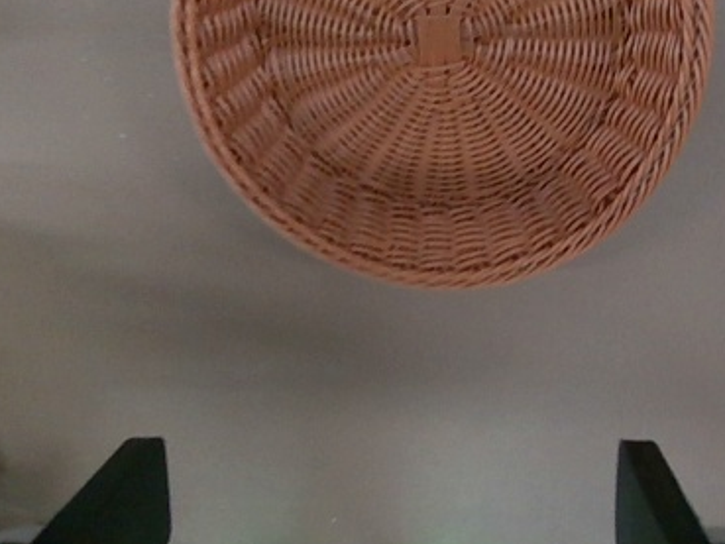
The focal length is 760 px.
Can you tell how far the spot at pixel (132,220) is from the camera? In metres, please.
approx. 0.548 metres

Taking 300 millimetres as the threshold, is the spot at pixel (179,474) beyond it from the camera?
yes

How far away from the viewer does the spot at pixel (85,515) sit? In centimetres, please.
approx. 12.8 centimetres

